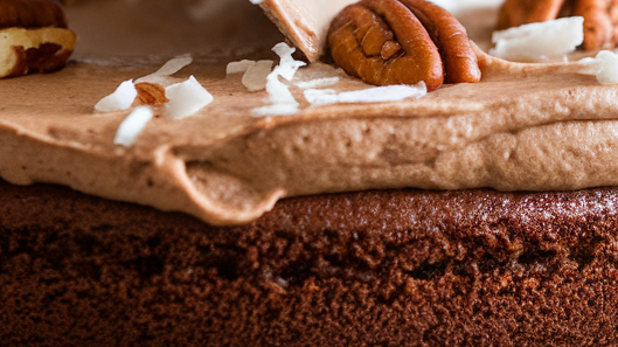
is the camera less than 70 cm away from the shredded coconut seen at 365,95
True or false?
true
